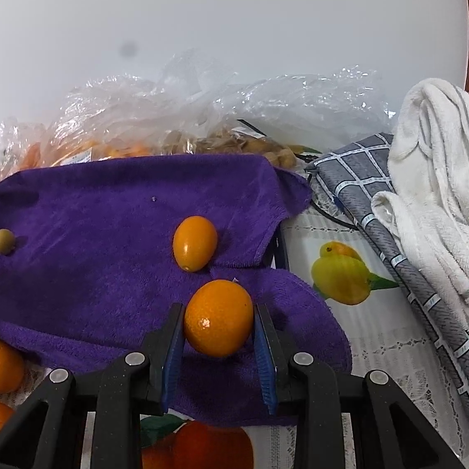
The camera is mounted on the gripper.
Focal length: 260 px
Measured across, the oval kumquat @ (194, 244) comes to 3.1 cm.
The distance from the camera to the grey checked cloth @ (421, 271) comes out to 14.0 cm.
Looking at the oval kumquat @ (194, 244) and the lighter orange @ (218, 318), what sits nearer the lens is the lighter orange.
